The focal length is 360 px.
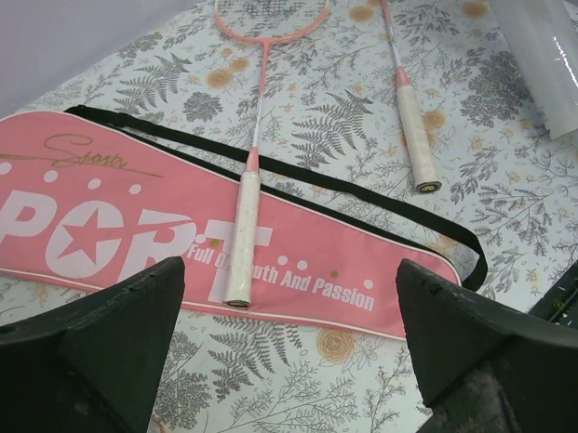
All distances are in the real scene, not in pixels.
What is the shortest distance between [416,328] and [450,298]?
2.8cm

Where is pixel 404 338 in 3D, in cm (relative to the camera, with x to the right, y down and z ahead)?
(11.8, 12.6, 36.9)

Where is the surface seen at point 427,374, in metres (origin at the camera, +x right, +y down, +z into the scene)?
(0.044, 0.050, 0.112)

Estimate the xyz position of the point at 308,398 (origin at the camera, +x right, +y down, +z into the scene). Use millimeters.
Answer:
(20, 188, 371)

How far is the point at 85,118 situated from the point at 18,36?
0.142m

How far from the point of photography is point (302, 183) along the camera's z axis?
1.566 feet

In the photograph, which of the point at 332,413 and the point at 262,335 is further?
the point at 262,335

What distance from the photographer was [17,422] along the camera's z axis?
63 millimetres

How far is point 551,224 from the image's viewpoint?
16.71 inches

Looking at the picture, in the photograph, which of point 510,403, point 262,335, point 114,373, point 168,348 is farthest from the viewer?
point 262,335

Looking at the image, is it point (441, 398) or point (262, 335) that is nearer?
point (441, 398)

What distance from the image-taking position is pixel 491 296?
0.397m

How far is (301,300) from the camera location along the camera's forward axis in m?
0.393

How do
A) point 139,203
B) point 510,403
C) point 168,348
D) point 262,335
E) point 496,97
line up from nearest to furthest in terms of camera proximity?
point 510,403
point 168,348
point 262,335
point 139,203
point 496,97

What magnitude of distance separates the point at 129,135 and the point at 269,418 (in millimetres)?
412

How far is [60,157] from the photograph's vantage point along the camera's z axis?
1.667ft

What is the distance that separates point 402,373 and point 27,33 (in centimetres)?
67.4

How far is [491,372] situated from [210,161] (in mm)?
467

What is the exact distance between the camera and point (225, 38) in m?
0.607

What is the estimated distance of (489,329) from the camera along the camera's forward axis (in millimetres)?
78

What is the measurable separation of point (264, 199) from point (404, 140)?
20.7cm

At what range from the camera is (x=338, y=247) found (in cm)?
41.7
